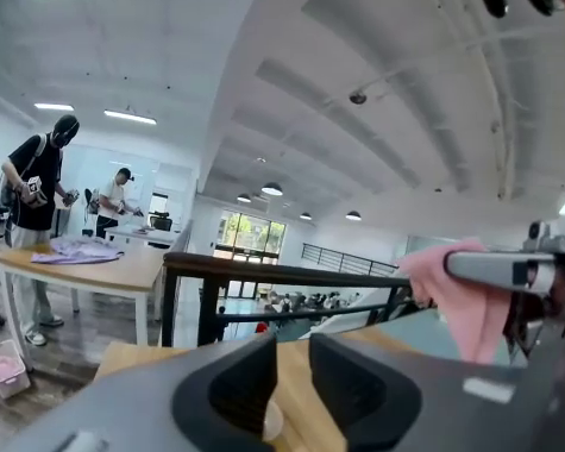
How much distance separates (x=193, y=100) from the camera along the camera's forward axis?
3768mm

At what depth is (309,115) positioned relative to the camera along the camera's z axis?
3.954 m

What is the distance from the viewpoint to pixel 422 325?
102.3 cm

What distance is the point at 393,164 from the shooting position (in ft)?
15.606

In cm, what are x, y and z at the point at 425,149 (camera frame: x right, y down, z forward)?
(354.3, -203.2, 367.4)

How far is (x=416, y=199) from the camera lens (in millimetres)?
5688

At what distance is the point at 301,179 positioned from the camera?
7.195 m

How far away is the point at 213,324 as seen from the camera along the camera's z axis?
0.644 m

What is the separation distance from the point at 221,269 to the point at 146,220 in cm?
531.2

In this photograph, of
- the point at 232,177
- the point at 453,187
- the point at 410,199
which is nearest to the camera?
the point at 453,187

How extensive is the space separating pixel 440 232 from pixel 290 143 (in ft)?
18.936

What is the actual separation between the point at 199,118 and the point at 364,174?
220.97 inches

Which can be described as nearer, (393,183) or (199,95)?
(199,95)

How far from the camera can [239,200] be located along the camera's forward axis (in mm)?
7690

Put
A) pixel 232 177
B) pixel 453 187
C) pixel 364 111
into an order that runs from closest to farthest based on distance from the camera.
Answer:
pixel 364 111
pixel 453 187
pixel 232 177

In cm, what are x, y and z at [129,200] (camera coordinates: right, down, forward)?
(-421.6, -79.5, 417.3)

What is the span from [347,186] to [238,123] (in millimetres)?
4727

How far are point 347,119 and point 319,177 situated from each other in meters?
3.277

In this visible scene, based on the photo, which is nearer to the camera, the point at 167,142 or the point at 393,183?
the point at 167,142

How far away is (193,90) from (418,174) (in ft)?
22.180

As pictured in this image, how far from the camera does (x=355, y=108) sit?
334.3cm

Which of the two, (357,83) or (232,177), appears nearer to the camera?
(357,83)

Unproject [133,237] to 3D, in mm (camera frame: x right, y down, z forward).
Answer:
(-2018, 108, 2072)
